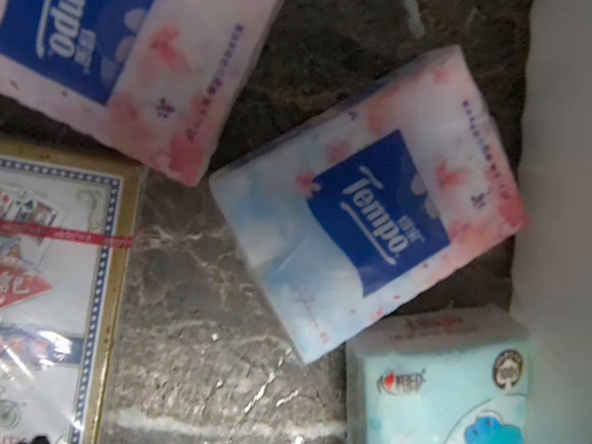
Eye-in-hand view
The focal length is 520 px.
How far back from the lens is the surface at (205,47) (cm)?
About 11.9 centimetres

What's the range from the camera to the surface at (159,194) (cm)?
About 15.4 centimetres

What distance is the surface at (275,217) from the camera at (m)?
About 0.130 metres

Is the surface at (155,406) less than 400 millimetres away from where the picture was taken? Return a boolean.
True

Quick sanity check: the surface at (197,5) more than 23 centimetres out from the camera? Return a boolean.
False

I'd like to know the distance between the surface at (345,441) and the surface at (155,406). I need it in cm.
About 6.2 centimetres

